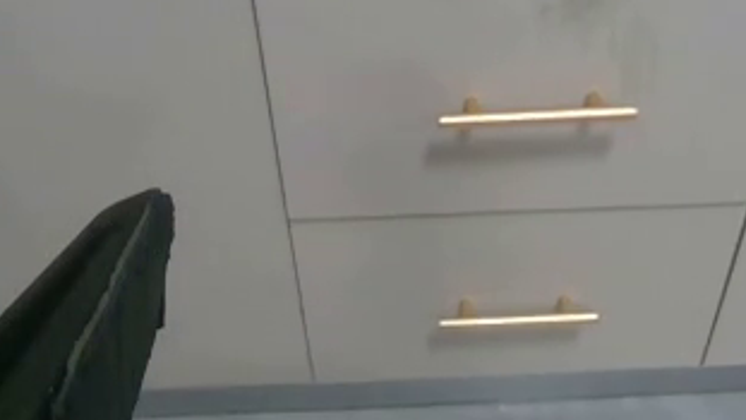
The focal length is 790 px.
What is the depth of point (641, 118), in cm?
65.2
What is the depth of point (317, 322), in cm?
80.0
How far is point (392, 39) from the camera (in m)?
0.591
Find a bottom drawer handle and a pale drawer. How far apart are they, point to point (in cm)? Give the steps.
Bottom drawer handle: pixel (567, 318), depth ≈ 79.8 cm
Pale drawer: pixel (636, 262), depth ≈ 75.7 cm
Gap across the image ≈ 8.3 cm
Depth gap = 79.8 − 75.7 = 4.1 cm
Straight-line distance = √(gap across the image² + depth gap²) = √(8.3² + 4.1²) = 9.3 cm
